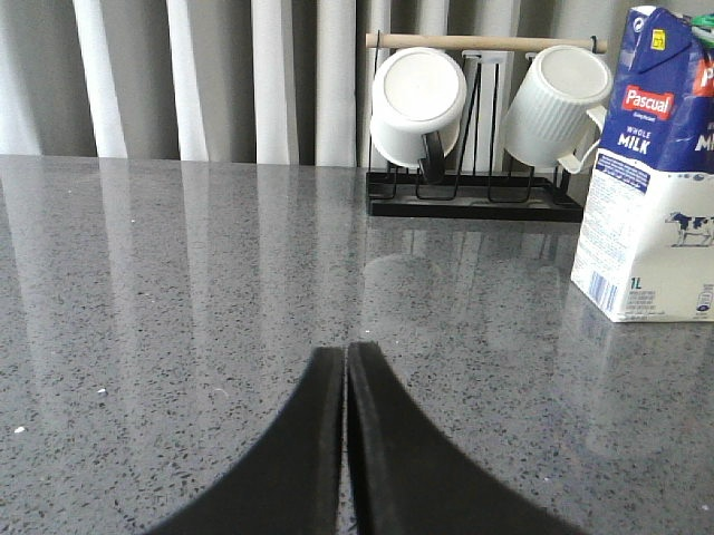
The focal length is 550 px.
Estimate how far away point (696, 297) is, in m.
0.368
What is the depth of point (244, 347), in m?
0.338
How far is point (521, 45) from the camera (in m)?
0.556
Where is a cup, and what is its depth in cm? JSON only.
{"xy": [563, 89], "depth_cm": 49.6}
